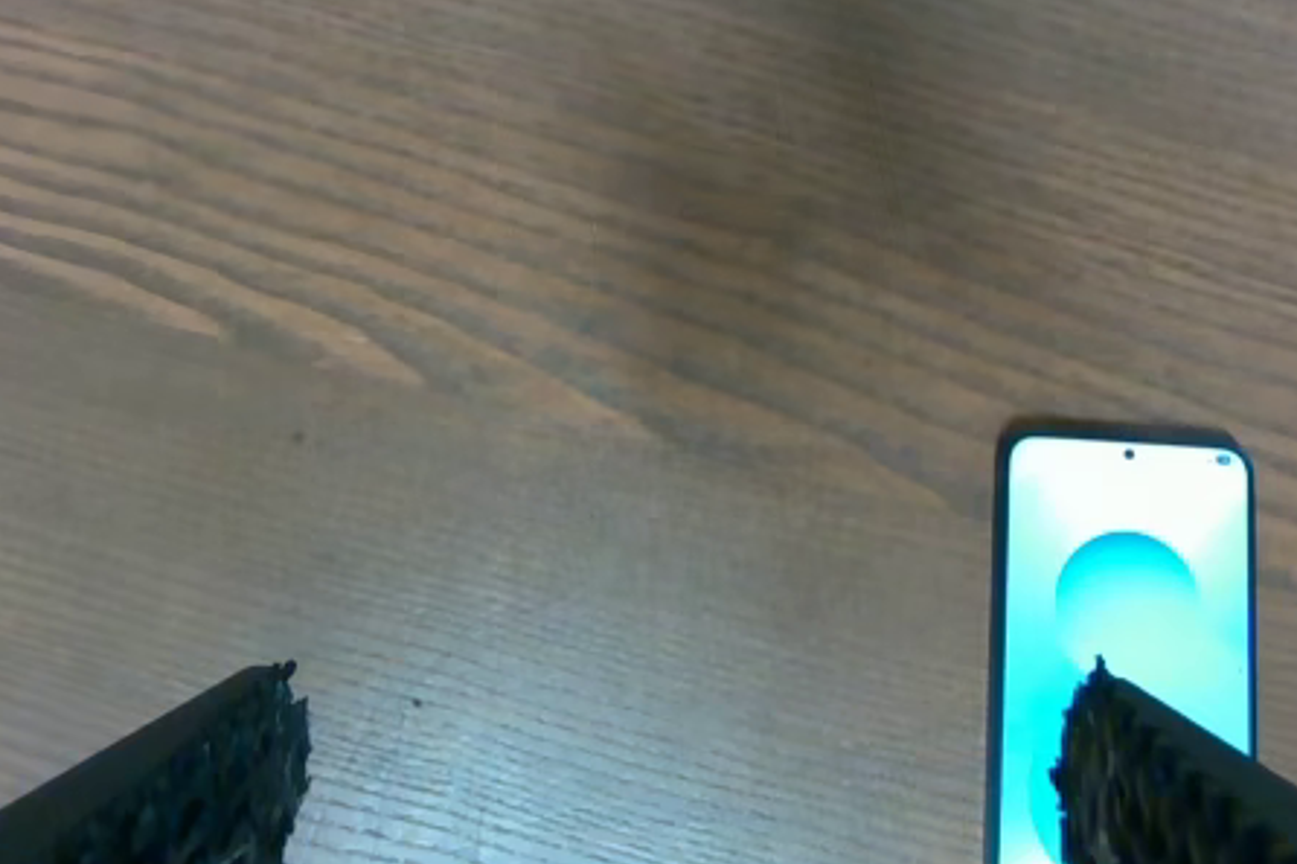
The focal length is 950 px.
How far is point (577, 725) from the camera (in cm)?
27.4
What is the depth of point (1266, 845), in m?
0.07
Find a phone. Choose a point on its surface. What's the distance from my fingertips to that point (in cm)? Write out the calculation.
Where the fingertips would meet: at (680, 726), depth ≈ 9.5 cm
Phone: at (1126, 496), depth ≈ 28.2 cm
Ahead = object depth - fingertip depth = 28.2 - 9.5 = 18.7 cm
Right of the fingertips ≈ 13.2 cm
Down from the fingertips ≈ -0.3 cm
Total distance = √(ahead² + right² + down²) = √(18.7² + 13.2² + (-0.3)²) = 22.9 cm
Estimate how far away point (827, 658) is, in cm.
27.9
